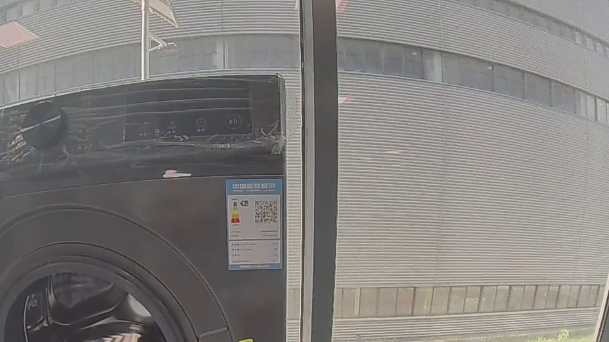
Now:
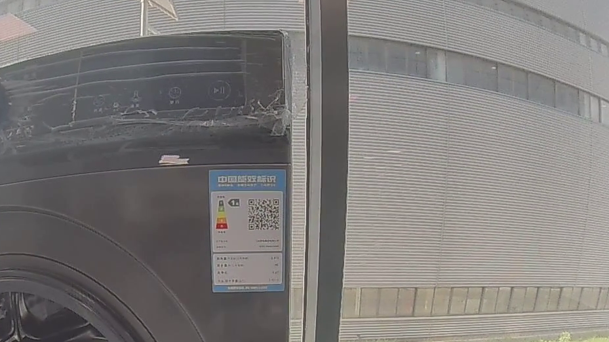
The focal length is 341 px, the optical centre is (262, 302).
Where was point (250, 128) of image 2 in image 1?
[255, 150]
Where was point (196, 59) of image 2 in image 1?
[216, 98]
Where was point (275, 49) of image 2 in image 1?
[274, 90]
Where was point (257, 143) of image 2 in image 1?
[261, 160]
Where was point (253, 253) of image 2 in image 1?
[259, 241]
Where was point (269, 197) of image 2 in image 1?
[270, 199]
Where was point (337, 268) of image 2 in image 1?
[330, 261]
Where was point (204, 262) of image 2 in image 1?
[222, 247]
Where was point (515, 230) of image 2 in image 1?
[495, 225]
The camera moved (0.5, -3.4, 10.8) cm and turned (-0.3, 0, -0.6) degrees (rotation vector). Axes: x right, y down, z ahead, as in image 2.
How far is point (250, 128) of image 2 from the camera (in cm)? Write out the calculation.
In image 1: (255, 150)
Lens distortion: too large to triangulate
Depth ≈ 26.7 cm
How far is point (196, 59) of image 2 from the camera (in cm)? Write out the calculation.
In image 1: (216, 98)
Lens distortion: too large to triangulate
Depth ≈ 25.1 cm
